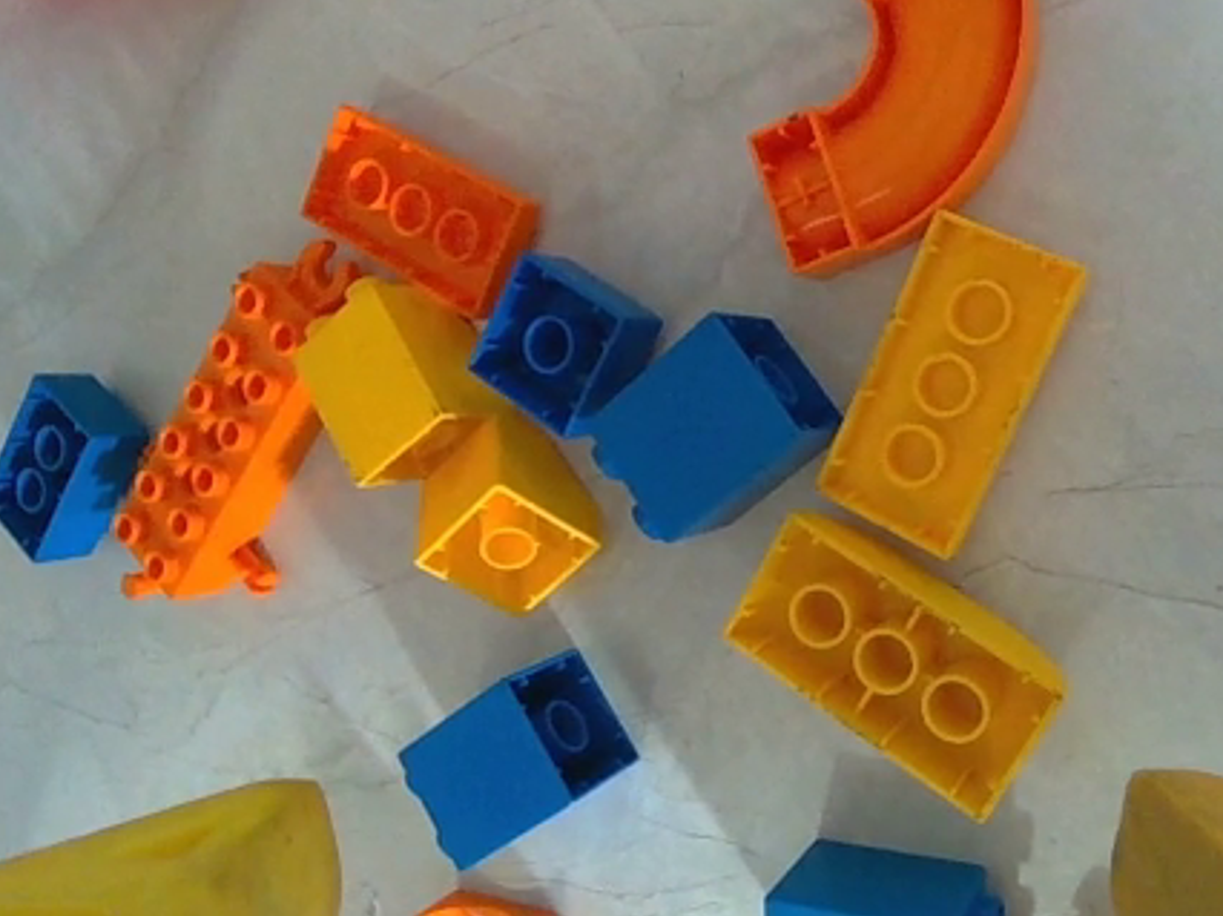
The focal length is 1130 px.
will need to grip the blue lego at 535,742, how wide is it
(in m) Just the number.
0.031
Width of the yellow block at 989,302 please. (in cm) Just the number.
3.2
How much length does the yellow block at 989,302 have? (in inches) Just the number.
2.5
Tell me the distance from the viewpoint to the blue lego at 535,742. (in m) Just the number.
0.250
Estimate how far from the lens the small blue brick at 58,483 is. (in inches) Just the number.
13.2
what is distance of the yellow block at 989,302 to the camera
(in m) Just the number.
0.226
